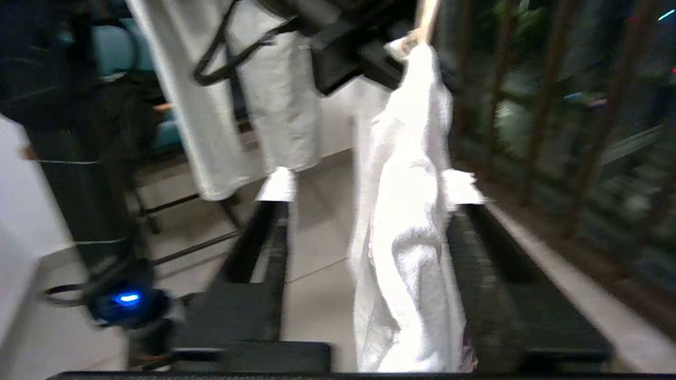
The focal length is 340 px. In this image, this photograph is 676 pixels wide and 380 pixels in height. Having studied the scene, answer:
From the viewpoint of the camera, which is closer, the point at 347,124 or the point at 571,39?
the point at 571,39

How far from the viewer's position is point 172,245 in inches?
59.23

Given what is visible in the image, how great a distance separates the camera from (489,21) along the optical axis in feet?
2.655

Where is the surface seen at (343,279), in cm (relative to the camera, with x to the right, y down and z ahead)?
(1.2, 29.2, 115.9)

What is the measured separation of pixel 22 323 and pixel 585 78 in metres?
1.945

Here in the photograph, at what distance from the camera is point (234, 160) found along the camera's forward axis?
973mm

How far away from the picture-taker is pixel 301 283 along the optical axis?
3.885ft

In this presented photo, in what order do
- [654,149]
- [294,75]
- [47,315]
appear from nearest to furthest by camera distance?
1. [654,149]
2. [294,75]
3. [47,315]

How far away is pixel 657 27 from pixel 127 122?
1.180 metres

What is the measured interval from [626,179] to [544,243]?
231 millimetres

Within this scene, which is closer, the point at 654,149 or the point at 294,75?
the point at 654,149

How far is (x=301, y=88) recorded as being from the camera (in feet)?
2.926

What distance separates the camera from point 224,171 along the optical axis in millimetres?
966

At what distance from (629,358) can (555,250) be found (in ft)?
0.818

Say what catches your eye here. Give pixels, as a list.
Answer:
- garment [411, 253]

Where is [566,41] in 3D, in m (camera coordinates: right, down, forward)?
(0.442, -0.295, 0.656)

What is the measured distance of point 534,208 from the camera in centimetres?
85.2

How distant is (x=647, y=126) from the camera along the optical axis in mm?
581
